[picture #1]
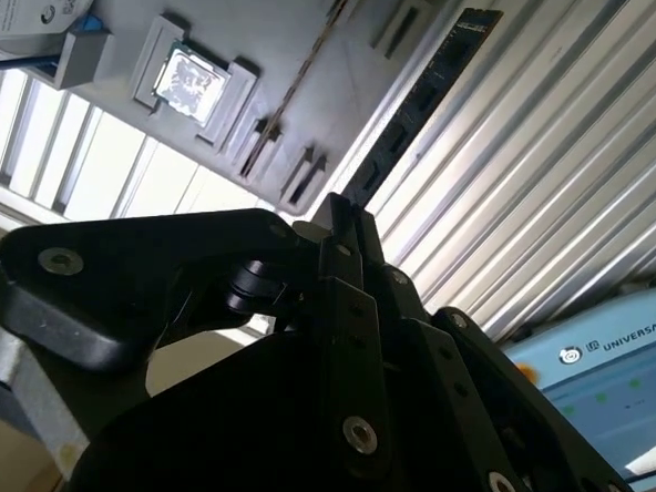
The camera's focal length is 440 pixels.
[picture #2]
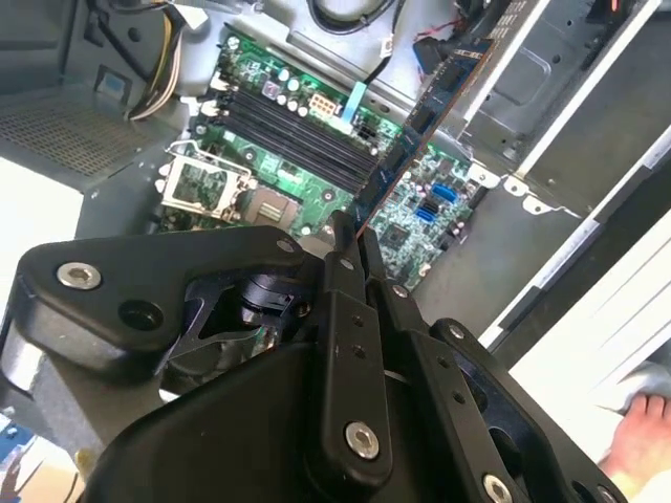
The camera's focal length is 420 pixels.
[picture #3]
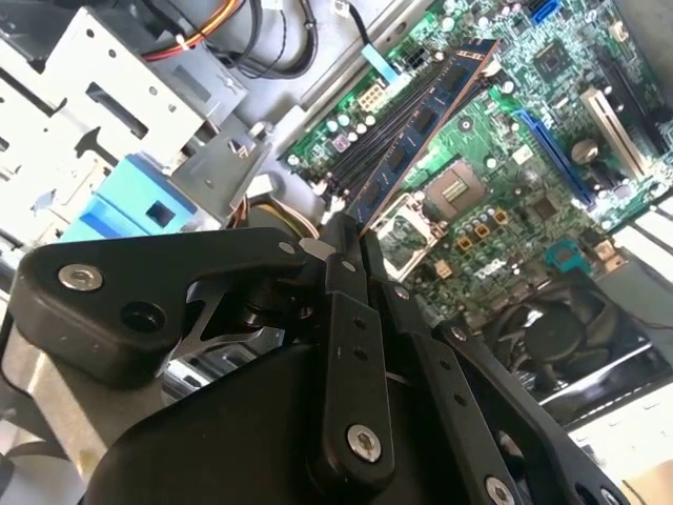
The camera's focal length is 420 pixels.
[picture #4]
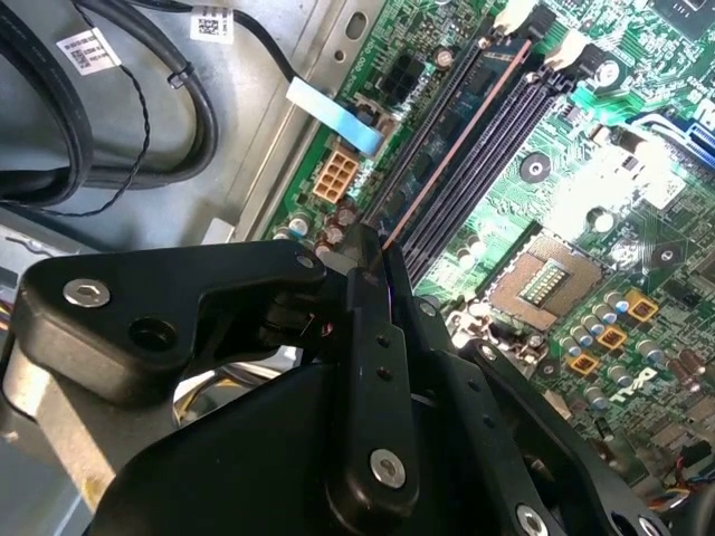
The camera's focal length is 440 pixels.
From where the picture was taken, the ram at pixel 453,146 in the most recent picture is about 16.3 centimeters away.
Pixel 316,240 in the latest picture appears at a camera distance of 17.8 centimeters.
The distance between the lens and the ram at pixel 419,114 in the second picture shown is 14.8 centimeters.
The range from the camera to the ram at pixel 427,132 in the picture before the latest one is 14.9 centimeters.
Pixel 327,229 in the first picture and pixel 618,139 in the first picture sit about 25.9 centimeters from each other.
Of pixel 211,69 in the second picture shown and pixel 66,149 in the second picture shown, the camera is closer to pixel 66,149 in the second picture shown.
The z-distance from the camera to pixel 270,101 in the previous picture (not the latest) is 33.0 centimeters.
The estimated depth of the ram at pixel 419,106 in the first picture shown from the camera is 14.6 centimeters.
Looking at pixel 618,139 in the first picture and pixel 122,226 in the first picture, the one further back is pixel 618,139 in the first picture.
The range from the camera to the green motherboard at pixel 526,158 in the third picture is 33.5 centimeters.
